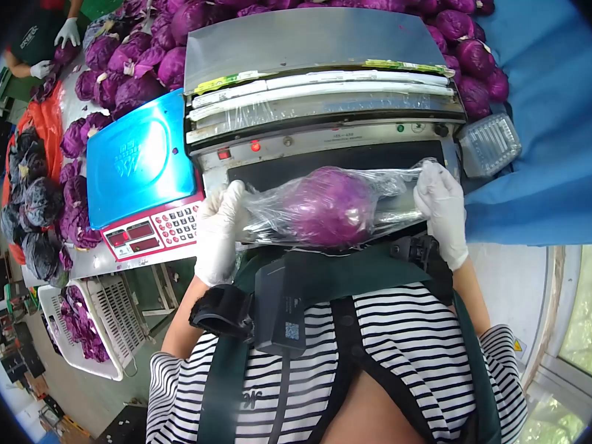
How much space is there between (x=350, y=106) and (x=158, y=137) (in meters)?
0.34

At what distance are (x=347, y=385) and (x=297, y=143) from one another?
0.33 m

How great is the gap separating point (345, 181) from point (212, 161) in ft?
0.73

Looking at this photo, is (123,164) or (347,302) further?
(123,164)

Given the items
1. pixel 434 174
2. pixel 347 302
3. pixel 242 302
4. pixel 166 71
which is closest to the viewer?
pixel 242 302

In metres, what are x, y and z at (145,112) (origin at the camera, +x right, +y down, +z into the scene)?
(-0.298, -0.215, 0.336)

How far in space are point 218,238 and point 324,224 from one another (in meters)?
0.12

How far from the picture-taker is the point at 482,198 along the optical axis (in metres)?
0.39

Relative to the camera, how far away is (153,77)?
362 mm

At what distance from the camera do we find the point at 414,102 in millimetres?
296

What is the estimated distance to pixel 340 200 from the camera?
0.25 meters

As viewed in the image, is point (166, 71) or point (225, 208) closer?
point (225, 208)

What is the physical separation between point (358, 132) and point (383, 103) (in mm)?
68

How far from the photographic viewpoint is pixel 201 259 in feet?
0.81

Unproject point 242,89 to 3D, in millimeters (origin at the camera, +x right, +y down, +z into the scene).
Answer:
(-83, -200, 296)

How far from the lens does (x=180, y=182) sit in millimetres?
355

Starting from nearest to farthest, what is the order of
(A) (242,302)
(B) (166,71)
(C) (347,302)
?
1. (A) (242,302)
2. (C) (347,302)
3. (B) (166,71)

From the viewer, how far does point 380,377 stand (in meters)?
0.11

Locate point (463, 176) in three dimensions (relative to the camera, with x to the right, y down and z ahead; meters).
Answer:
(0.426, -0.117, 0.455)

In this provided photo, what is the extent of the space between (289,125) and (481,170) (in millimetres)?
451

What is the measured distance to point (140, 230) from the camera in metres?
0.39

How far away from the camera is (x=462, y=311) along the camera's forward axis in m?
0.15
